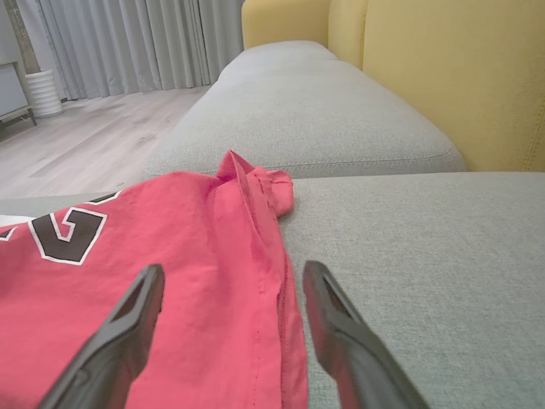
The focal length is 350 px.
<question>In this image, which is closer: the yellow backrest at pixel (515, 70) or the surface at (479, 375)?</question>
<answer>The surface at (479, 375) is closer.</answer>
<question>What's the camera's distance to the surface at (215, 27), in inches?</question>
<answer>The camera is 132 inches from the surface at (215, 27).</answer>
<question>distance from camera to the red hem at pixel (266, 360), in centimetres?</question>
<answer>Its depth is about 17 centimetres.</answer>
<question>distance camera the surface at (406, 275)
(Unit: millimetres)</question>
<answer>That's 238 millimetres.</answer>
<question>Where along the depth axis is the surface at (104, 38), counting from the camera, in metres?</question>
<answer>It's roughly 3.38 metres from the lens.</answer>
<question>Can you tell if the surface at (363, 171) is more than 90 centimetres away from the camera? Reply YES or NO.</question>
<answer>NO</answer>
